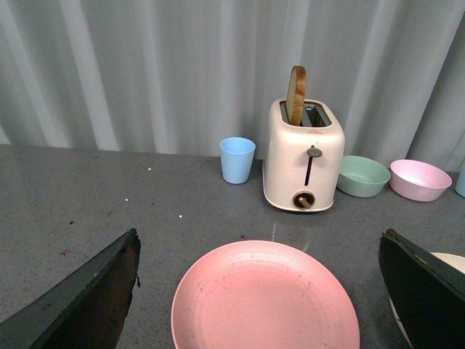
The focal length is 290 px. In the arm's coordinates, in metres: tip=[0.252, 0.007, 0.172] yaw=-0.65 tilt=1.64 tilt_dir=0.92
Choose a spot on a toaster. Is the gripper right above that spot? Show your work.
Toaster: at (304, 163)
Going straight down, the gripper lands: below the picture
Error right in the picture ≈ 0.119 m
Error up in the picture ≈ 0.376 m
Picture right, in the arm's axes = (cos(yaw), sin(yaw)) = (cos(-0.65), sin(-0.65)) = (0.796, -0.605)
Picture up, in the arm's axes = (-sin(yaw), cos(yaw)) = (0.605, 0.796)
Move = error right × picture right + error up × picture up = 0.119 × (0.796, -0.605) + 0.376 × (0.605, 0.796) = (0.322, 0.227) m
Goal = tip + move = (0.252, 0.007) + (0.322, 0.227) = (0.574, 0.234) m
Length of the move = √(0.322² + 0.227²) = 0.394 m
Lined up (within 0.02 m)? 0.394 ≥ 0.02, so no
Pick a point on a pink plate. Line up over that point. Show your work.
Pink plate: at (265, 298)
Going straight down, the gripper lands: below the picture
Error right in the picture ≈ 0.045 m
Error up in the picture ≈ 0.207 m
Picture right, in the arm's axes = (cos(yaw), sin(yaw)) = (cos(-0.65), sin(-0.65)) = (0.796, -0.605)
Picture up, in the arm's axes = (-sin(yaw), cos(yaw)) = (0.605, 0.796)
Move = error right × picture right + error up × picture up = 0.045 × (0.796, -0.605) + 0.207 × (0.605, 0.796) = (0.161, 0.138) m
Goal = tip + move = (0.252, 0.007) + (0.161, 0.138) = (0.413, 0.145) m
Length of the move = √(0.161² + 0.138²) = 0.212 m
Lined up already (within 0.02 m)? 0.212 ≥ 0.02, so no
